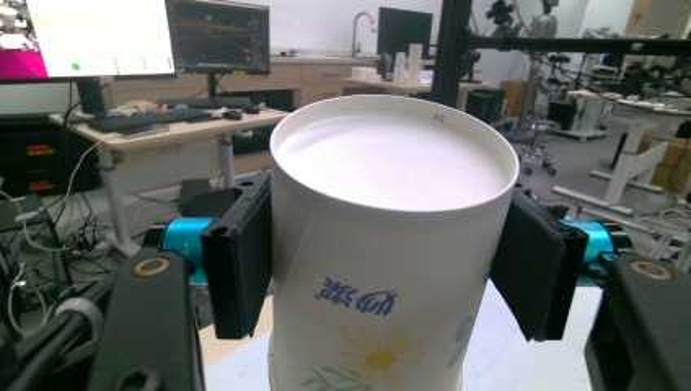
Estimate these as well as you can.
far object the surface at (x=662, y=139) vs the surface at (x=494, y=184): The surface at (x=662, y=139)
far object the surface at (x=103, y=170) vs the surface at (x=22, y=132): The surface at (x=22, y=132)
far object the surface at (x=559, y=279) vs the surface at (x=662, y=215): The surface at (x=662, y=215)
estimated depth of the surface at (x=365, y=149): 0.3 feet
